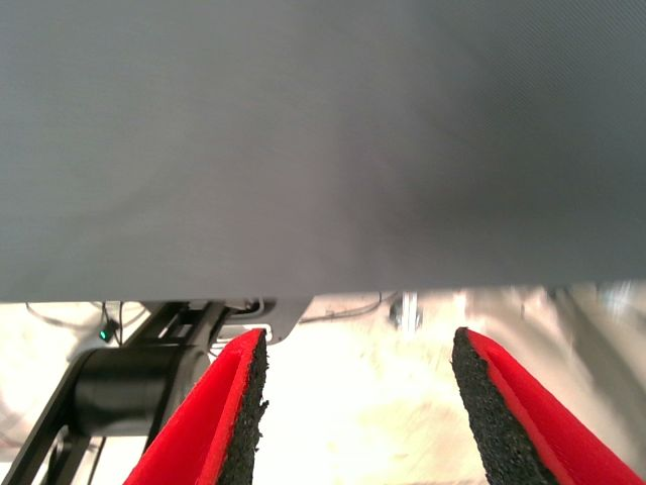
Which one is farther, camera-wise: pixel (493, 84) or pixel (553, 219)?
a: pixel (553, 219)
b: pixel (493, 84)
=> a
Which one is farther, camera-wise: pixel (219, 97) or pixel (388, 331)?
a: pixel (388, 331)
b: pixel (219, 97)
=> a
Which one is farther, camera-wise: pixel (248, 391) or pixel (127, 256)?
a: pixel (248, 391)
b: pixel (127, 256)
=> b
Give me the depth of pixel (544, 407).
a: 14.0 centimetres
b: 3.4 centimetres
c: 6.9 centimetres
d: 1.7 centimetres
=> c
